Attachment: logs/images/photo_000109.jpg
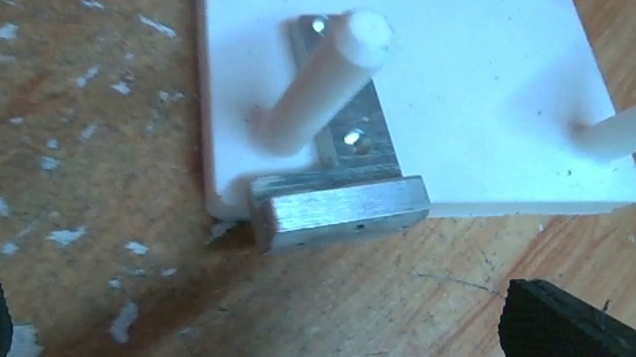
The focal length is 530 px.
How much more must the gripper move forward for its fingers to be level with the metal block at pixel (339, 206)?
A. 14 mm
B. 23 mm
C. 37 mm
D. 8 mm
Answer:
C. 37 mm
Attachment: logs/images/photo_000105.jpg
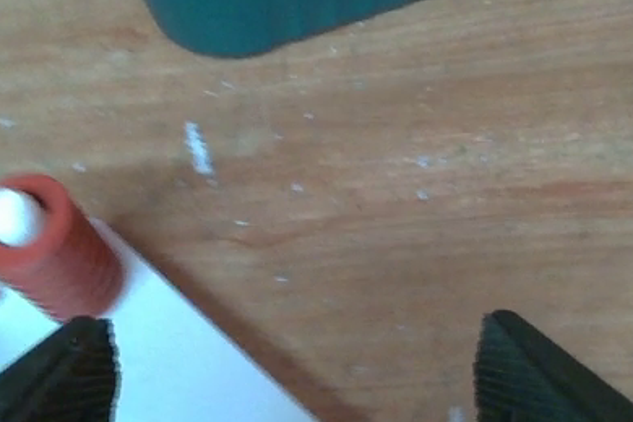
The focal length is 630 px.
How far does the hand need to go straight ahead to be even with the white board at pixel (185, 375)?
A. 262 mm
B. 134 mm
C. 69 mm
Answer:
C. 69 mm
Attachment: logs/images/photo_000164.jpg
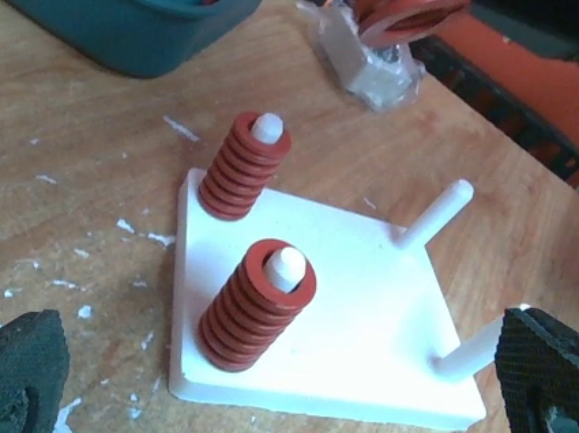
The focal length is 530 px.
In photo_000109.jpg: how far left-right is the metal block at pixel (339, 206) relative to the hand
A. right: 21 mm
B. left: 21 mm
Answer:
A. right: 21 mm
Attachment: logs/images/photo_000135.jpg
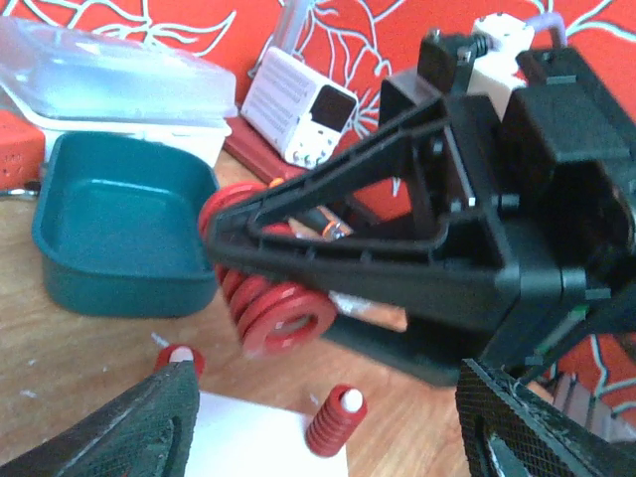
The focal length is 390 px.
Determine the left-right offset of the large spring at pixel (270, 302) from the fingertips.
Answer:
left: 15 mm
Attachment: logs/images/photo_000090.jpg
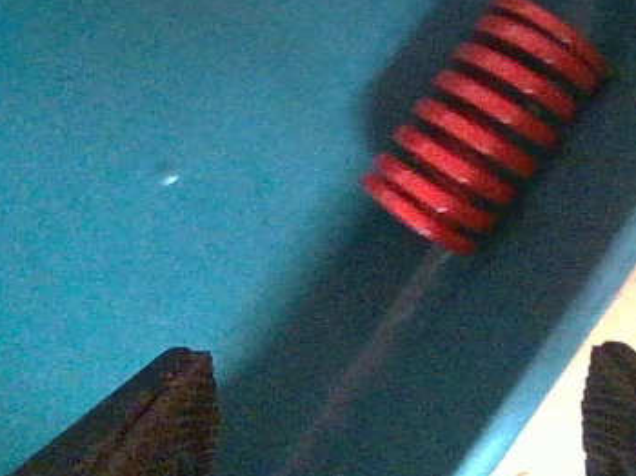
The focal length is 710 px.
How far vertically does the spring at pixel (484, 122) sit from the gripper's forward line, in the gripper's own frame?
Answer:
up: 9 mm
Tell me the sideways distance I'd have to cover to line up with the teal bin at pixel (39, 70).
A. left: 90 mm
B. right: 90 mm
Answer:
A. left: 90 mm
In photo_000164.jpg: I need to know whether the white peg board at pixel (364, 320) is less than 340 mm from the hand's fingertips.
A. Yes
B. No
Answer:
A. Yes
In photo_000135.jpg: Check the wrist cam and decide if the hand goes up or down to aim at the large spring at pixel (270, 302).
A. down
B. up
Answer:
B. up
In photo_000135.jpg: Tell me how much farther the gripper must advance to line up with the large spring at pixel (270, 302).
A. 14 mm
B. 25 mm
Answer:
A. 14 mm
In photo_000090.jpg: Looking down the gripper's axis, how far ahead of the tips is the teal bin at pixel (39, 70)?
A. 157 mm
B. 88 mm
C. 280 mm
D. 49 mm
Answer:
B. 88 mm
